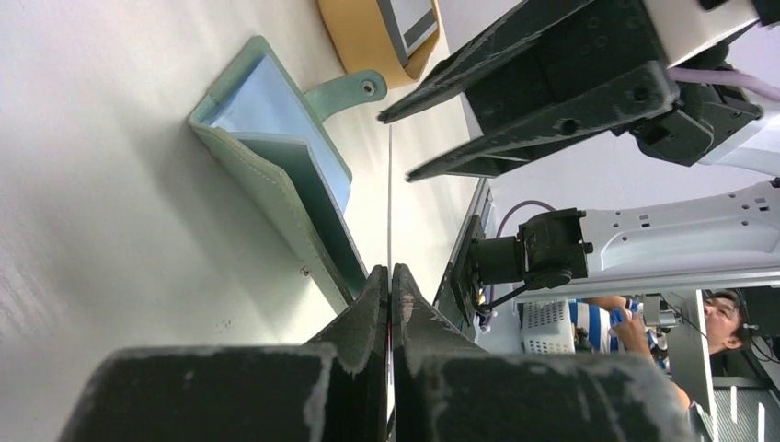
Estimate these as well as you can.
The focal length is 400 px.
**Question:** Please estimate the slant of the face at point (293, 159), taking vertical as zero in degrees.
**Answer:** 6

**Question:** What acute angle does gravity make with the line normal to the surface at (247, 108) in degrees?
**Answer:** 5

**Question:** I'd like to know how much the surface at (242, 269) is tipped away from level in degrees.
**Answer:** 0

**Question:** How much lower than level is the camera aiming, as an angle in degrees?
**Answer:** 24

